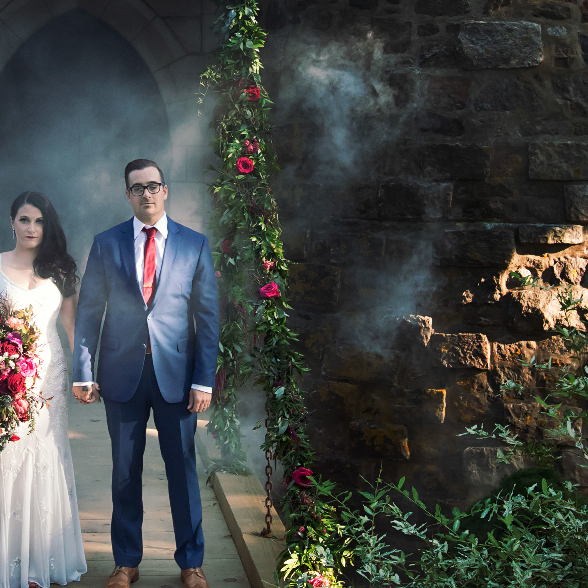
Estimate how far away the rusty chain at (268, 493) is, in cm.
319.5
